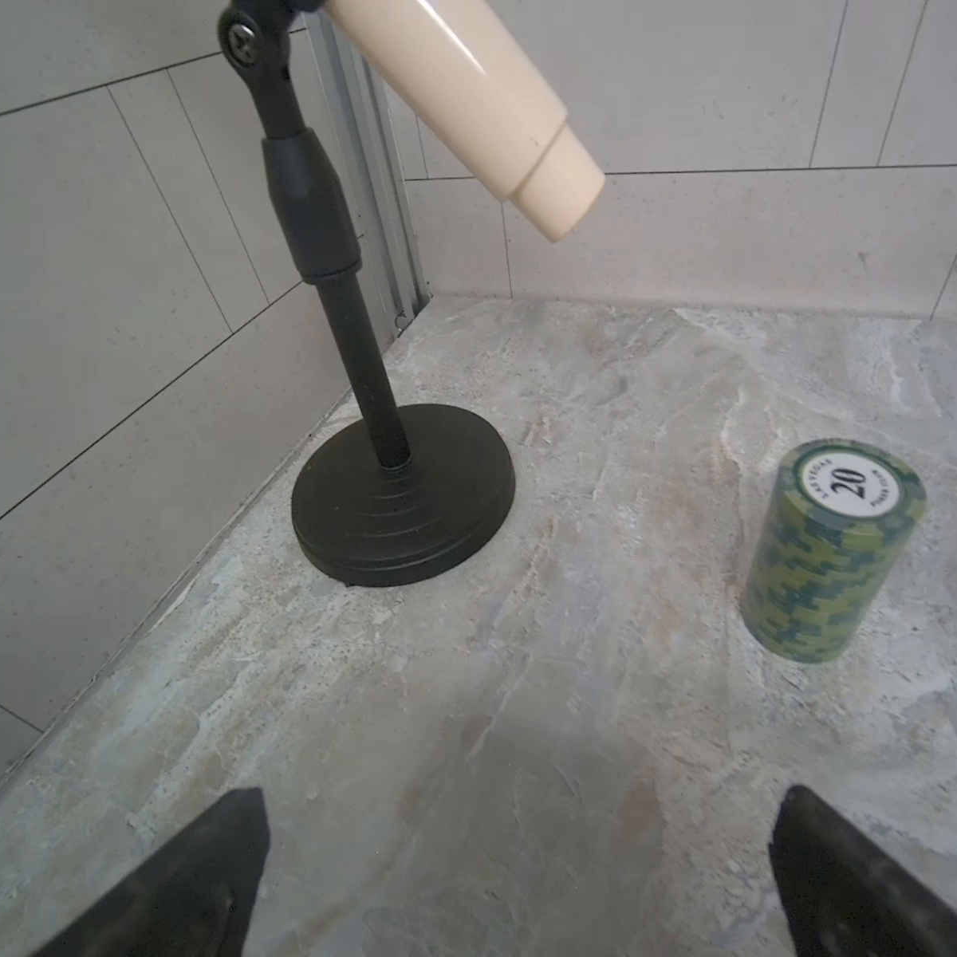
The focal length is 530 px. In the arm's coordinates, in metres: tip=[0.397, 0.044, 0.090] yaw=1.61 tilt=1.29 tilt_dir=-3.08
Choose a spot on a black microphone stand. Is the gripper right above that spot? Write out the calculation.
Black microphone stand: at (403, 497)
Where the gripper would land: (553, 919)
Offset right in the image ≈ -0.062 m
Offset up in the image ≈ 0.154 m
Image right, in the arm's axes = (cos(yaw), sin(yaw)) = (cos(1.61), sin(1.61)) = (-0.039, 0.999)
Image up, in the arm's axes = (-sin(yaw), cos(yaw)) = (-0.999, -0.039)
Move = offset right × image right + offset up × image up = -0.062 × (-0.039, 0.999) + 0.154 × (-0.999, -0.039) = (-0.151, -0.068) m
Target = tip + move = (0.397, 0.044) + (-0.151, -0.068) = (0.246, -0.024) m
Distance to move = √((-0.151)² + (-0.068)²) = 0.166 m
Lined up (within 0.02 m)? 0.166 ≥ 0.02, so no
